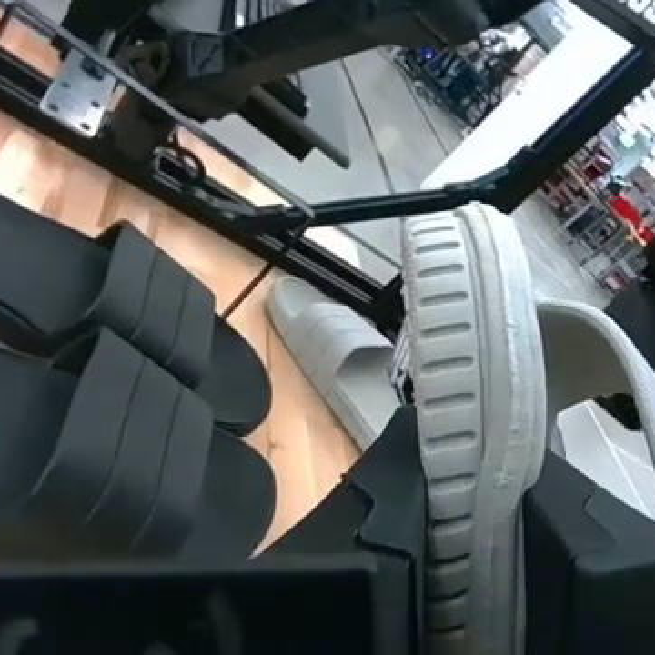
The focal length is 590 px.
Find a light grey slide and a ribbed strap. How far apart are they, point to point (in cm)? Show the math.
Light grey slide: pixel (341, 352), depth: about 59.5 cm
Ribbed strap: pixel (119, 490), depth: about 25.8 cm
Gap across the image: about 8.4 cm
Depth gap = 59.5 - 25.8 = 33.7 cm
Straight-line distance = sqrt(gap across the image^2 + depth gap^2) = sqrt(8.4^2 + 33.7^2) = 34.7 cm
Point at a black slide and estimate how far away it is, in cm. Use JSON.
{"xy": [37, 282], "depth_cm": 34.1}
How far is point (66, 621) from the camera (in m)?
0.036
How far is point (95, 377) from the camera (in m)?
0.276
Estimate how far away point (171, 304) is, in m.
0.361
